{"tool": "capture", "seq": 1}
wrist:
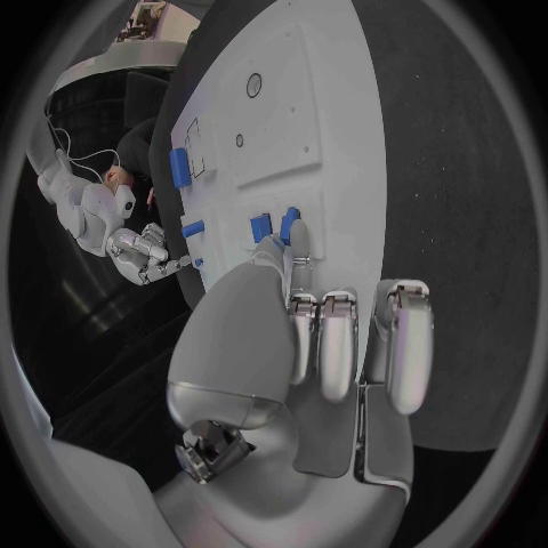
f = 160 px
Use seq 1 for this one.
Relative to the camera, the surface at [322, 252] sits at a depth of 13 cm.
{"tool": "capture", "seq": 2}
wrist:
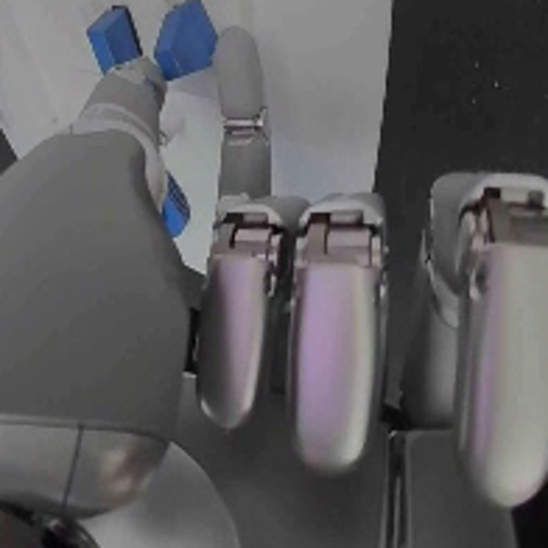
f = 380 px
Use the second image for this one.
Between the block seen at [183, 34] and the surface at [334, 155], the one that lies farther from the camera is the surface at [334, 155].
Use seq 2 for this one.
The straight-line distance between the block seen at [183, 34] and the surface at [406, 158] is 10 cm.
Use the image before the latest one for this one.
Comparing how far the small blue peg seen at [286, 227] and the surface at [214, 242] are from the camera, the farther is the surface at [214, 242].
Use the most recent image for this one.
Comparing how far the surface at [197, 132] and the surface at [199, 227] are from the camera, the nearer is the surface at [197, 132].
